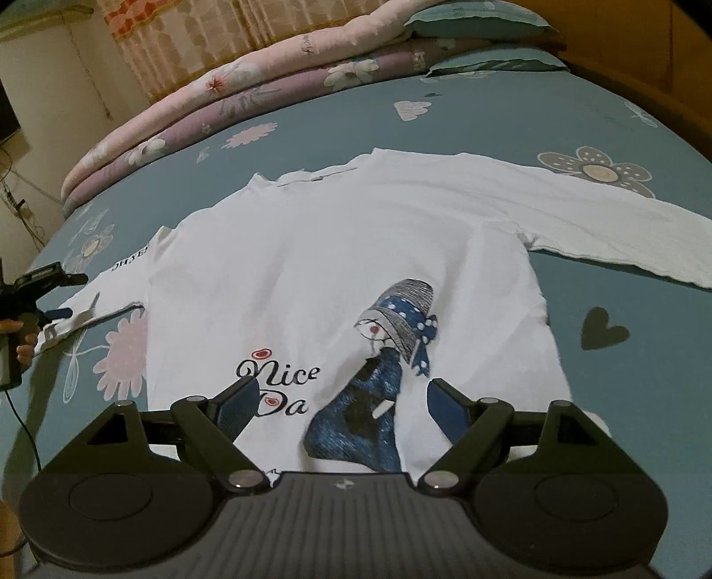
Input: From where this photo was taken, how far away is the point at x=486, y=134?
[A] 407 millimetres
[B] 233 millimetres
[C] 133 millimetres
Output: A
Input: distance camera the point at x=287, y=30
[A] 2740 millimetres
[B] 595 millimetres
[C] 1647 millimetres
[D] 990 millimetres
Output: C
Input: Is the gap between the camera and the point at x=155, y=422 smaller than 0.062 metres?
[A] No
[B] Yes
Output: A
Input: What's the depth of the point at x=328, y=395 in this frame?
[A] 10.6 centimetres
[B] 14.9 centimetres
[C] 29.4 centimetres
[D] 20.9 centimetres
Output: D
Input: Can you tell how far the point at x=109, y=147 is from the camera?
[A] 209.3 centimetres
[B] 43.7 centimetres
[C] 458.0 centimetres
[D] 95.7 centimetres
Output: D
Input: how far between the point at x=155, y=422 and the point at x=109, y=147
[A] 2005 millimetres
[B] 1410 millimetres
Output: B
